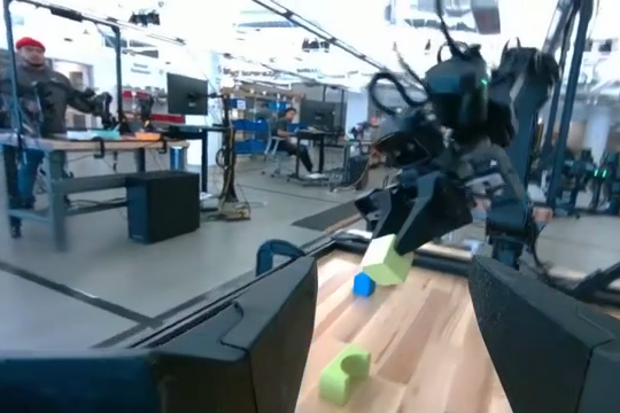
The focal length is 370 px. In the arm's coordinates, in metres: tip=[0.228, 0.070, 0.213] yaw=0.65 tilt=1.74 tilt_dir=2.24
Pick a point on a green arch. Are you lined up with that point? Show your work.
Green arch: pixel (342, 373)
Spot straight below the gripper: below the picture
Gap right in the picture ≈ -0.014 m
Gap up in the picture ≈ 0.241 m
Picture right, in the arm's axes = (cos(yaw), sin(yaw)) = (cos(0.65), sin(0.65)) = (0.796, 0.605)
Picture up, in the arm's axes = (-sin(yaw), cos(yaw)) = (-0.605, 0.796)
Move = gap right × picture right + gap up × picture up = -0.014 × (0.796, 0.605) + 0.241 × (-0.605, 0.796) = (-0.157, 0.183) m
Target = tip + move = (0.228, 0.070) + (-0.157, 0.183) = (0.071, 0.253) m
Length of the move = √((-0.157)² + 0.183²) = 0.241 m
Lined up (within 0.02 m)? 0.241 ≥ 0.02, so no
